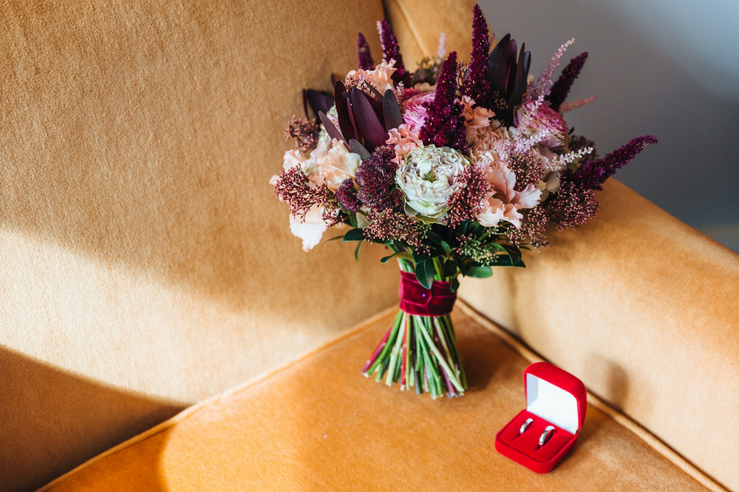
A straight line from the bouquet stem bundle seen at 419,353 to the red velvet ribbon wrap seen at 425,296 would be 5.8 centimetres long.
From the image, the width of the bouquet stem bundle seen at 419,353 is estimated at 8.9 centimetres.
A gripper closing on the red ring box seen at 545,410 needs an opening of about 4.9 centimetres.
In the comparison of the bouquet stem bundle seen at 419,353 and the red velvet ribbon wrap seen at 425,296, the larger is the bouquet stem bundle.
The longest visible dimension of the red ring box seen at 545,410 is 8.6 centimetres.
